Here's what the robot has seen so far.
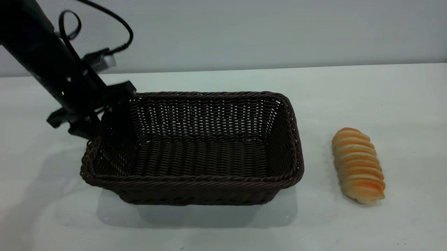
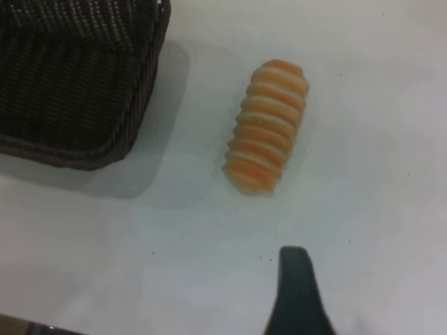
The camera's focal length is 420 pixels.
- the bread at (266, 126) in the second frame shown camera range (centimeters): 41.8
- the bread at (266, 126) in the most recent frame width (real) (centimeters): 6.4
